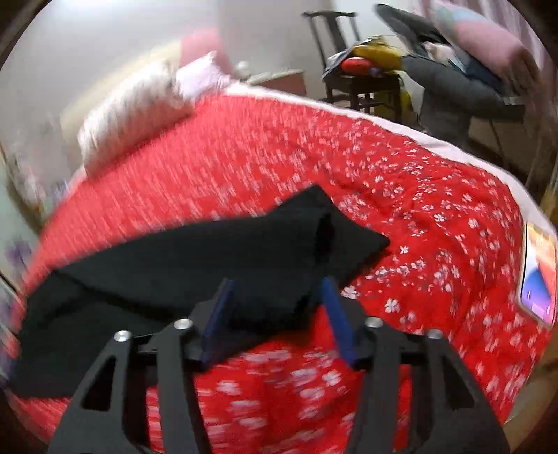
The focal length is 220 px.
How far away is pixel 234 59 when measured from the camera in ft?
4.362

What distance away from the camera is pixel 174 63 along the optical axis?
43.74 inches

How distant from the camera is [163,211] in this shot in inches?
13.28

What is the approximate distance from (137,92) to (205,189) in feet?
2.870

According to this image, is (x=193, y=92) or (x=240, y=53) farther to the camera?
(x=240, y=53)

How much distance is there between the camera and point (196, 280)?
0.571ft

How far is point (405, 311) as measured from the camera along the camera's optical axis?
0.128m

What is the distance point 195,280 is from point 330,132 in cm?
34.6

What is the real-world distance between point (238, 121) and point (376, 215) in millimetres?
536

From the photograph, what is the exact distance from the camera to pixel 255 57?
1.375 meters

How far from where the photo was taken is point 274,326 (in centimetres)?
14.8

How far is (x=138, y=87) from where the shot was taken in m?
0.706

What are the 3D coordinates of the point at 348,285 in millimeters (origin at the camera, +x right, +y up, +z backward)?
(55, -46, -160)

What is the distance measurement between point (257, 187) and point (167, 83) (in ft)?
2.997

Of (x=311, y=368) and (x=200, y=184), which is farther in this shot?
(x=200, y=184)

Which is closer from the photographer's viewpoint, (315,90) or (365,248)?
(365,248)

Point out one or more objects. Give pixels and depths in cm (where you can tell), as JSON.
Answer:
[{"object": "grey coat", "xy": [453, 84]}, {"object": "dark chair", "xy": [361, 86], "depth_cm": 103.6}]

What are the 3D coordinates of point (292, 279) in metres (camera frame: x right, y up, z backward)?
(0.011, -0.041, -0.166)
